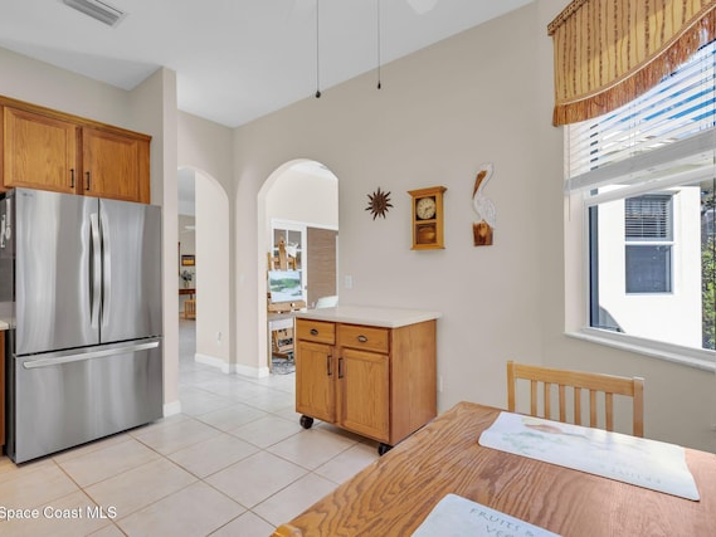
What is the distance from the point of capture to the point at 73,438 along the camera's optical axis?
2562 mm

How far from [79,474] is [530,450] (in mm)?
2604

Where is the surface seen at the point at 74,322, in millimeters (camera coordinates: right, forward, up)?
(-1961, 2589, -375)

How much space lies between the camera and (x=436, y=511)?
2.59 feet

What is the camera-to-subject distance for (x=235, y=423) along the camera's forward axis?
306 centimetres

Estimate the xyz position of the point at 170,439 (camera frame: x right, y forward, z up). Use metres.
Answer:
(-1.38, 2.77, -1.26)

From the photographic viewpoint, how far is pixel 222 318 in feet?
15.2

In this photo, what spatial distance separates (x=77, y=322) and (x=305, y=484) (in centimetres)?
191

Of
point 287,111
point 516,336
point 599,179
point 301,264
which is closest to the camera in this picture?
point 599,179

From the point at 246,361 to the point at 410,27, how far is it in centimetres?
367

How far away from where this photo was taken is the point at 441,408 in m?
2.90

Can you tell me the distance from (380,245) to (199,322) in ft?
10.0

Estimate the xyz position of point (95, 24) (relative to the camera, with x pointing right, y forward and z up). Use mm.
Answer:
(-1840, 2620, 1706)

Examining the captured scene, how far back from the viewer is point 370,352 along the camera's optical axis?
2.54m

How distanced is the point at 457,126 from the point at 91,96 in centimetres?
319

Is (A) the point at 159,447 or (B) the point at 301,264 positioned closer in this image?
(A) the point at 159,447

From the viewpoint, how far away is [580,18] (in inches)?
79.6

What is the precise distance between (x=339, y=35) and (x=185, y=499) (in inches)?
124

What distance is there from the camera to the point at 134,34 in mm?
2741

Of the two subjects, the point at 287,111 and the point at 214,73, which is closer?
the point at 214,73

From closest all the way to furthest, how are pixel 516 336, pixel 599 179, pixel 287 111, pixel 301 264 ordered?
pixel 599 179
pixel 516 336
pixel 287 111
pixel 301 264

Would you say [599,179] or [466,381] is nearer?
[599,179]

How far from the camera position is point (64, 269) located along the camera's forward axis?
2544 mm
